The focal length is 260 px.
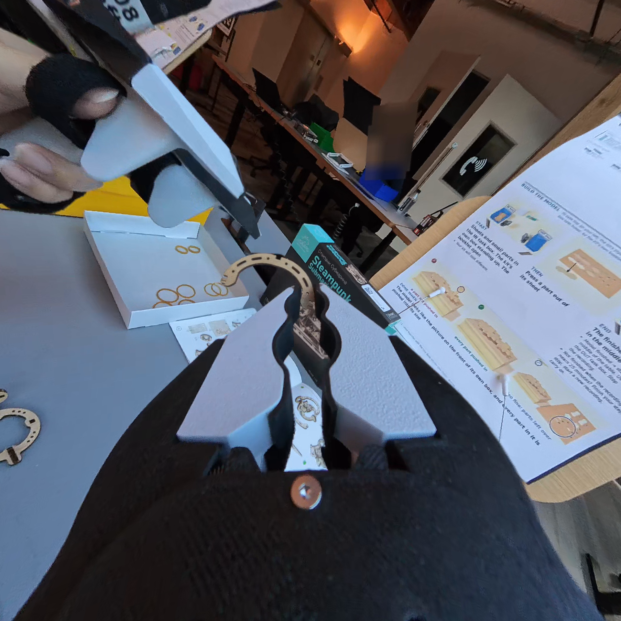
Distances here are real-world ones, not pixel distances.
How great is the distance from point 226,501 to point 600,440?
41.0cm

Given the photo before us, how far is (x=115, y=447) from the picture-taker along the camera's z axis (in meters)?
0.062

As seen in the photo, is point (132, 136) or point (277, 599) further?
point (132, 136)

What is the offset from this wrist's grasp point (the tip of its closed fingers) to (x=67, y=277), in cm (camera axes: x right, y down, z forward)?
(-29.3, -2.7, 16.3)

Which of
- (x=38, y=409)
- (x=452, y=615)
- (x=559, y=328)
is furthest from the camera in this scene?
(x=559, y=328)

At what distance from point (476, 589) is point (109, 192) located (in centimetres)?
50.7

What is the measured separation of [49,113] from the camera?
0.398ft

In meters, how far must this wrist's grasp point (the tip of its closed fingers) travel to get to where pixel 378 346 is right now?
0.071

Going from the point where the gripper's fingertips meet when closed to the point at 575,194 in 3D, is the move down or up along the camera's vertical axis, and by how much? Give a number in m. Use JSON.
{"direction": "up", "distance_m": 0.125}

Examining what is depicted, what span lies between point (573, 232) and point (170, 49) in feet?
3.557

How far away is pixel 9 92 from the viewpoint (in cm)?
12.9

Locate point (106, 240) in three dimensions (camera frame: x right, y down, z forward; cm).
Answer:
(-29.9, -10.2, 38.2)

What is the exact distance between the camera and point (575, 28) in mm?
2750

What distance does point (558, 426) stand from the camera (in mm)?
293

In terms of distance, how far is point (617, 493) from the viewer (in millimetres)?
2716

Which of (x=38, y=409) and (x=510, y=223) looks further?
(x=510, y=223)

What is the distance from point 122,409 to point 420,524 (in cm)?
30.3

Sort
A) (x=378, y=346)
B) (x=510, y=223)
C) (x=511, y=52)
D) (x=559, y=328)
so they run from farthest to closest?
(x=511, y=52) > (x=510, y=223) > (x=559, y=328) > (x=378, y=346)

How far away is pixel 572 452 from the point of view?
285 mm

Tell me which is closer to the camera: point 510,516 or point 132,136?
point 510,516

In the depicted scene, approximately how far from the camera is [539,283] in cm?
31.3

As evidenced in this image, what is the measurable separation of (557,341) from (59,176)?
0.470 meters

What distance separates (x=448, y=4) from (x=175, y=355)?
227.14 inches

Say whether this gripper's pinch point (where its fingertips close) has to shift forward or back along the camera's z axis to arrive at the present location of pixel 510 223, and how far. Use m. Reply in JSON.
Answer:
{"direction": "forward", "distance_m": 0.180}

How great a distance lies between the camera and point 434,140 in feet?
12.626

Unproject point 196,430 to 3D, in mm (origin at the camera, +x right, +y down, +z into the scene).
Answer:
(-28, 30, 65)

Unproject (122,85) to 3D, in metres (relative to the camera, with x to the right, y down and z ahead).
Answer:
(-0.089, -0.106, 0.123)
